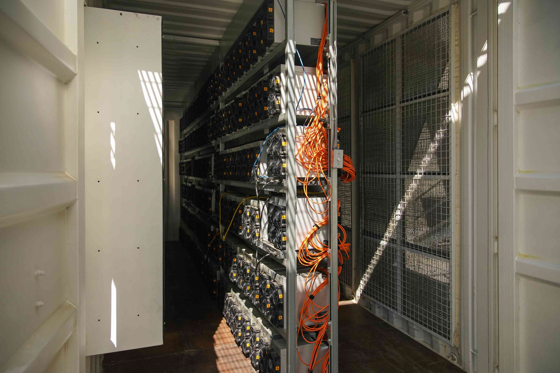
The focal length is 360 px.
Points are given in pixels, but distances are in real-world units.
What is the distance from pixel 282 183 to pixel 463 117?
72.4 inches

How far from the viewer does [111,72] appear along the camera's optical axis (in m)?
2.59

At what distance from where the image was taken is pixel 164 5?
4203 mm

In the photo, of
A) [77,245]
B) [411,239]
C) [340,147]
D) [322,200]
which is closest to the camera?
[77,245]

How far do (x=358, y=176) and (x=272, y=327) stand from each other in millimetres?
2506

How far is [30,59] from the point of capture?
1298 mm

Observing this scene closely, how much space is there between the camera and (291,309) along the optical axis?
296 centimetres

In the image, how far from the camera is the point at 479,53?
128 inches

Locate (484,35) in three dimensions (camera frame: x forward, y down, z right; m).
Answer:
(3.16, -1.32, 1.80)

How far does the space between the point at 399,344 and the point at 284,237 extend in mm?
2076

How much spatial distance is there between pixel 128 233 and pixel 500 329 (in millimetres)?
2400

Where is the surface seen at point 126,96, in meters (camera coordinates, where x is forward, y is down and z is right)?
(2.62, -0.66, -1.11)

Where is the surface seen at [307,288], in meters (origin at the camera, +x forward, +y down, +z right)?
(3.08, 0.88, 0.23)

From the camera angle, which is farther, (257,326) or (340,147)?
(340,147)

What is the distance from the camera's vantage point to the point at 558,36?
158 centimetres

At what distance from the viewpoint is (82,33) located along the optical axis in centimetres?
172

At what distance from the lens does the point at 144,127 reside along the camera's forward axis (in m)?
2.67

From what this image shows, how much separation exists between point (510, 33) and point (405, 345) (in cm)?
334

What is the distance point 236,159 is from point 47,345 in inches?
128

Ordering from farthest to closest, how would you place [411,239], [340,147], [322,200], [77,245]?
[340,147] > [411,239] > [322,200] > [77,245]

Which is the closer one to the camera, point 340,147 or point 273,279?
point 273,279

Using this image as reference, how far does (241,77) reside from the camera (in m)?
4.23
